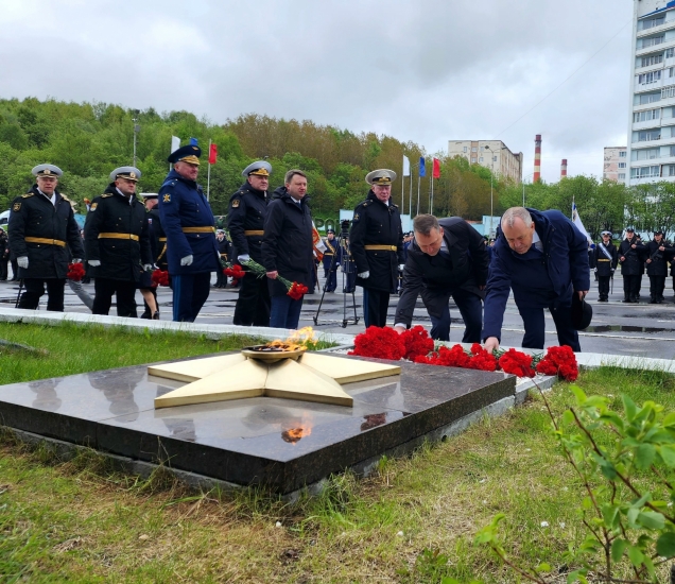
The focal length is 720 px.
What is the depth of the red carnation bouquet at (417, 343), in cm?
596.9
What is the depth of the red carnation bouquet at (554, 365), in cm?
547.3
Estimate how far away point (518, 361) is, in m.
5.215
